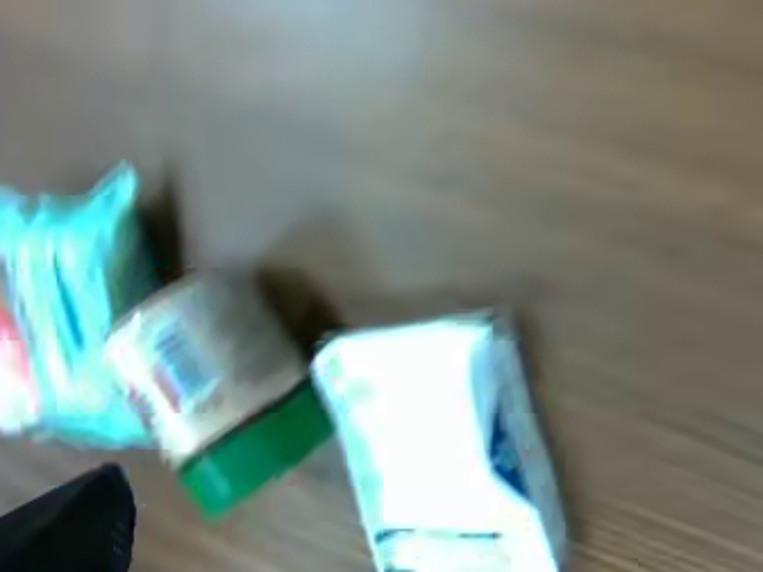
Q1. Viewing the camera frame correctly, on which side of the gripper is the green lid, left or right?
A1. Left.

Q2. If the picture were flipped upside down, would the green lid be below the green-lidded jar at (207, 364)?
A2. No.

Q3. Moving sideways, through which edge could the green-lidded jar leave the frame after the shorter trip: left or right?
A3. Left.

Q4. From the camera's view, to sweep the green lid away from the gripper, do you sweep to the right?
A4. No.

